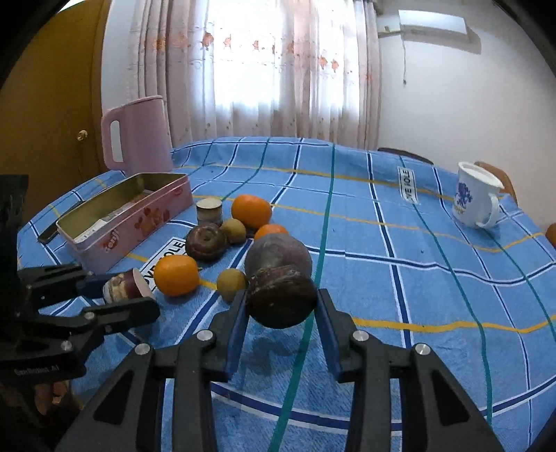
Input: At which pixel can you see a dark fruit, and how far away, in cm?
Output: (282, 296), 10 cm
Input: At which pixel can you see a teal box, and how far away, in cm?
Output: I can't see the teal box here.
